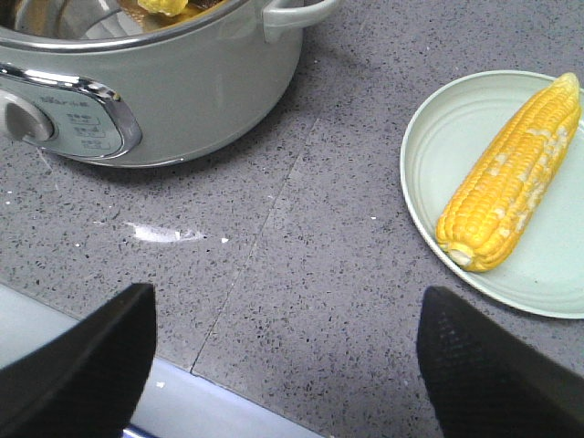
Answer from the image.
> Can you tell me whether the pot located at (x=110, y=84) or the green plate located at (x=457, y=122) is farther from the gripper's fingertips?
green plate
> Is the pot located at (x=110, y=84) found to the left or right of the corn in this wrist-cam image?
left
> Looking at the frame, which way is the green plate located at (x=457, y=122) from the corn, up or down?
up
